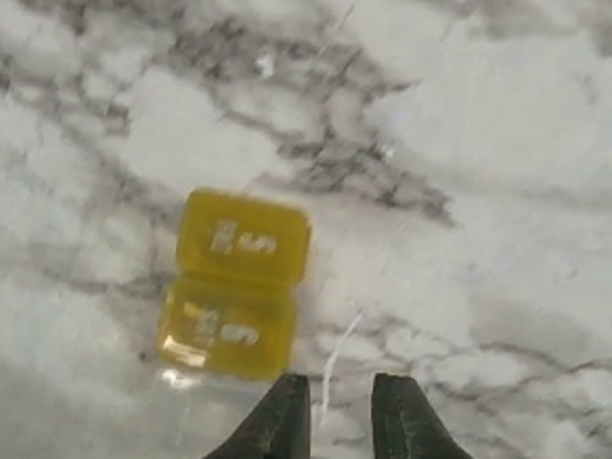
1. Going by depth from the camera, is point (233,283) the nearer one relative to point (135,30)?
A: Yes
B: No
A
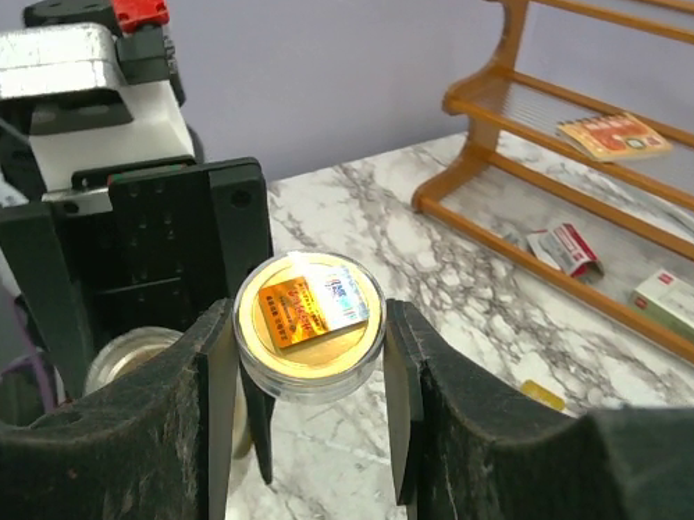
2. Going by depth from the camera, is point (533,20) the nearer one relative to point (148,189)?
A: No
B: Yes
A
